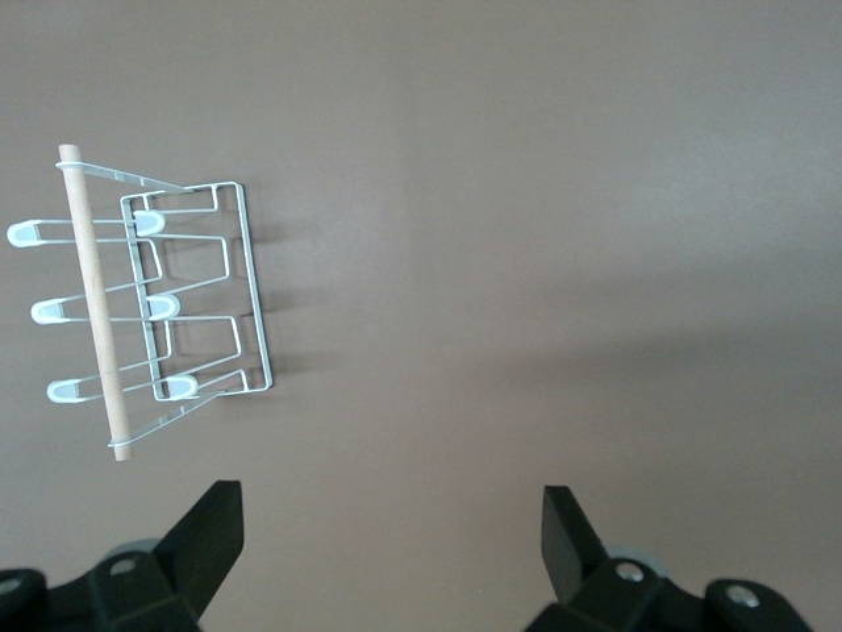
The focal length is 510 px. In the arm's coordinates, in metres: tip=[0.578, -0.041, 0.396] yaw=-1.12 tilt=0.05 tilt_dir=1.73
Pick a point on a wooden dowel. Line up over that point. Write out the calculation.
Wooden dowel: pixel (74, 177)
Where the gripper would land: (433, 352)
Gap right in the image ≈ -0.264 m
Gap up in the image ≈ 0.160 m
Image right, in the arm's axes = (cos(yaw), sin(yaw)) = (cos(-1.12), sin(-1.12)) = (0.436, -0.900)
Image up, in the arm's axes = (-sin(yaw), cos(yaw)) = (0.900, 0.436)
Move = gap right × image right + gap up × image up = -0.264 × (0.436, -0.900) + 0.160 × (0.900, 0.436) = (0.029, 0.307) m
Target = tip + move = (0.578, -0.041) + (0.029, 0.307) = (0.607, 0.266) m
Length of the move = √(0.029² + 0.307²) = 0.308 m
Lined up already (within 0.02 m)? 0.308 ≥ 0.02, so no
